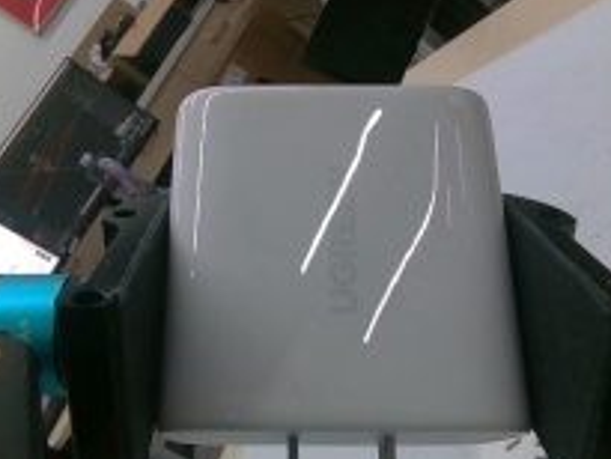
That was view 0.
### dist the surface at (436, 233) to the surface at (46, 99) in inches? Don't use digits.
seventy-five inches

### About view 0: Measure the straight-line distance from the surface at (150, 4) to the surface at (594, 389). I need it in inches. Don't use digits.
one hundred twenty-seven inches

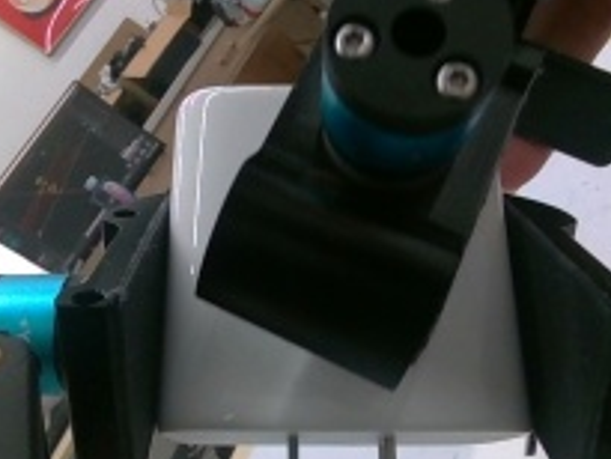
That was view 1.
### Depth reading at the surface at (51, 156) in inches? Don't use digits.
seventy inches

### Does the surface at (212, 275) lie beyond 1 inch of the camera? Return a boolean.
true

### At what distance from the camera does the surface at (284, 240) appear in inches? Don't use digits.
three inches

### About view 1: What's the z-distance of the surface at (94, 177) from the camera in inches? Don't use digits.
seventy-two inches

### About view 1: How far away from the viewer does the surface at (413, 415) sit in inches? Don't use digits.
three inches

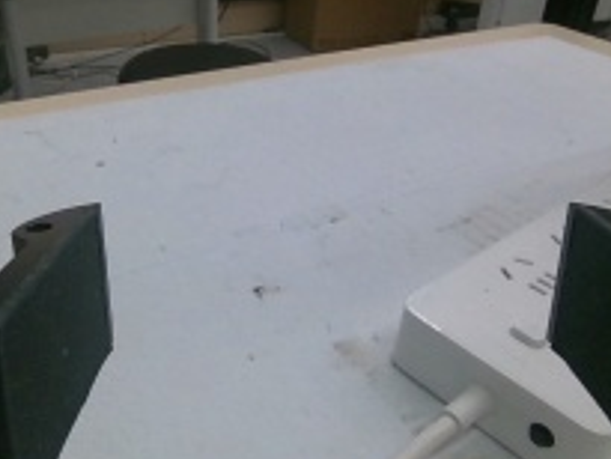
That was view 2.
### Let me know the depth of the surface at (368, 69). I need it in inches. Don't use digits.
twenty-two inches

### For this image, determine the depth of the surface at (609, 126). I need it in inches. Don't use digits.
twenty inches

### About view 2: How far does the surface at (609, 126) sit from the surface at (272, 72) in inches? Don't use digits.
ten inches

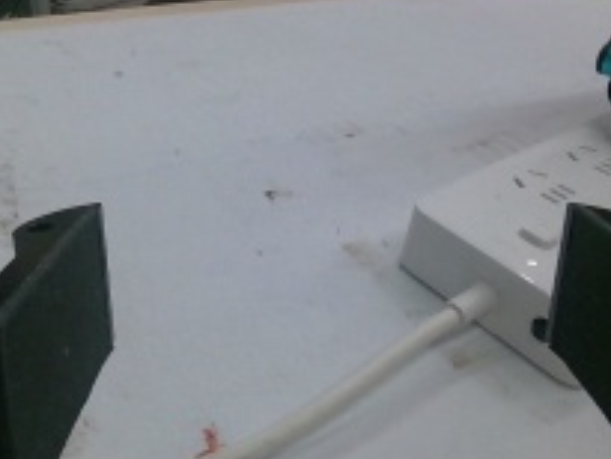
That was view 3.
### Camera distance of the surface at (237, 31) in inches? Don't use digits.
eighteen inches

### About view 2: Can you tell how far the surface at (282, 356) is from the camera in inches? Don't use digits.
eleven inches

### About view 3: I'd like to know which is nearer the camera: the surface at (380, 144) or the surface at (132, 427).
the surface at (132, 427)

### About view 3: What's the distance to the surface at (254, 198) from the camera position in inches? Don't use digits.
twelve inches

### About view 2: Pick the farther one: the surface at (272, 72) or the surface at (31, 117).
the surface at (272, 72)

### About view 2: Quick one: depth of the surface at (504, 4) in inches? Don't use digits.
eighty-eight inches

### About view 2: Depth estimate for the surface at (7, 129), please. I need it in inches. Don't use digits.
seventeen inches

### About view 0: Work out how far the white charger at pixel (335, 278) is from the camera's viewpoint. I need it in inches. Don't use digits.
three inches

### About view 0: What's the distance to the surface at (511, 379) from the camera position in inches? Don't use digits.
three inches

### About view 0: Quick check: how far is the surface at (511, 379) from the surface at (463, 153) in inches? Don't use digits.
one inch

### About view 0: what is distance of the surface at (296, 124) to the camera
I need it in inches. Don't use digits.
three inches

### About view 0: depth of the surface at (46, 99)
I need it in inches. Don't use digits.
seventy-one inches

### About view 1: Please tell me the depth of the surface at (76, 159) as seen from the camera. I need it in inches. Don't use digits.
seventy-one inches

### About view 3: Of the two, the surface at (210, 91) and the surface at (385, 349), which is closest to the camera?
the surface at (385, 349)

